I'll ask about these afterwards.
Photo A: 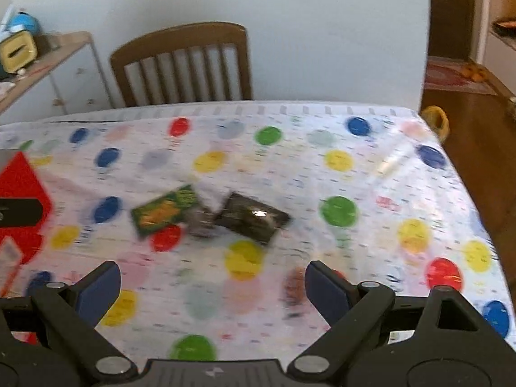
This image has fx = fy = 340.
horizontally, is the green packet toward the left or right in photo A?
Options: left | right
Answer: left
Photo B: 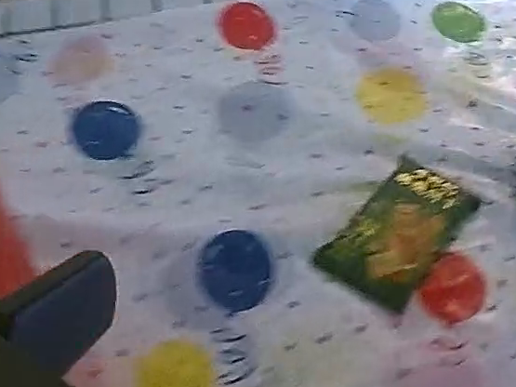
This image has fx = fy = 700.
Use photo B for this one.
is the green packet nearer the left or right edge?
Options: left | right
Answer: right
